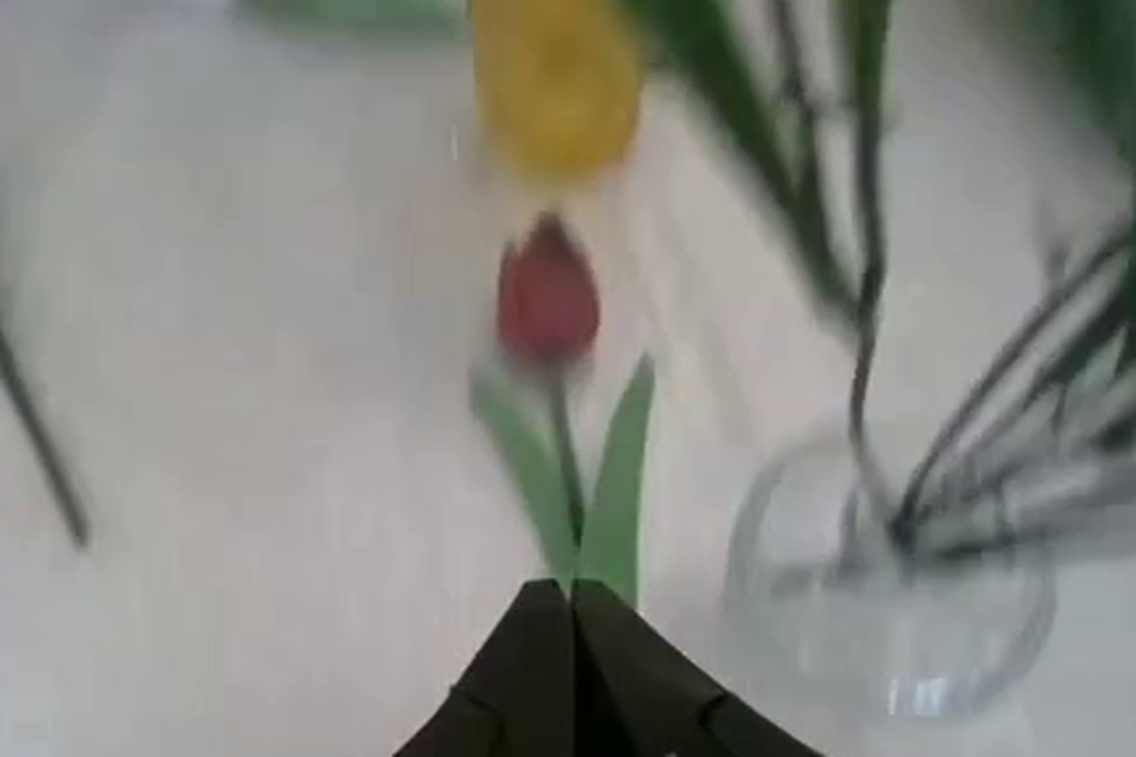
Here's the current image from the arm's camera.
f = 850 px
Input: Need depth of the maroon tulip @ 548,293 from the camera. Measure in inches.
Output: About 11.1 in.
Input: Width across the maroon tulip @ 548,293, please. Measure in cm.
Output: Roughly 3.3 cm.
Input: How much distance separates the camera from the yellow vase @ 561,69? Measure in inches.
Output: Approximately 11.3 in.
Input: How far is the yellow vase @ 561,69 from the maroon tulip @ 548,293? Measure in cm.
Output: Best guess: 7.8 cm.
